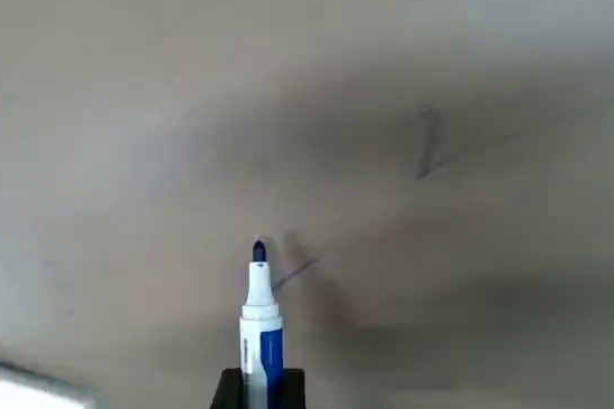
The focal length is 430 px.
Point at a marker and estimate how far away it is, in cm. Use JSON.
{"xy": [262, 325], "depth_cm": 14.0}
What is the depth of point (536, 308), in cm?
12.9
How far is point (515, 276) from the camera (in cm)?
12.8
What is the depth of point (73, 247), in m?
0.207
